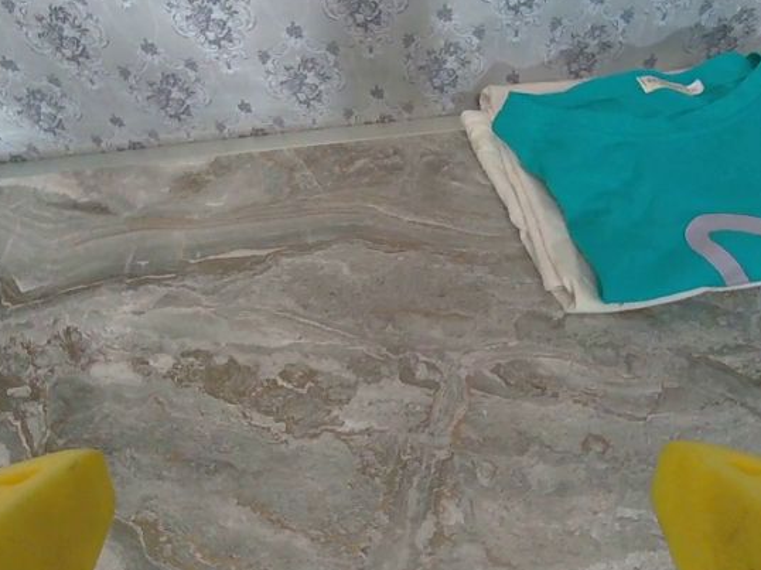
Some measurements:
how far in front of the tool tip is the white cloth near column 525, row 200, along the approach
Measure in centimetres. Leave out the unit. 30.1
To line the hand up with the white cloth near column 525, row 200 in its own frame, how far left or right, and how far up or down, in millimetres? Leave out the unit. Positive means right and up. (105, -53)
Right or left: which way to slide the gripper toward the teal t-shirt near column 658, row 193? right
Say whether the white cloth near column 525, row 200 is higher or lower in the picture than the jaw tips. higher
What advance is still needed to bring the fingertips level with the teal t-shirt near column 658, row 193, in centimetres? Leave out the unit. 26.2
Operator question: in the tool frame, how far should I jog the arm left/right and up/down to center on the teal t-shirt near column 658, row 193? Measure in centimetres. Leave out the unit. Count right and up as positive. (17.8, -3.6)
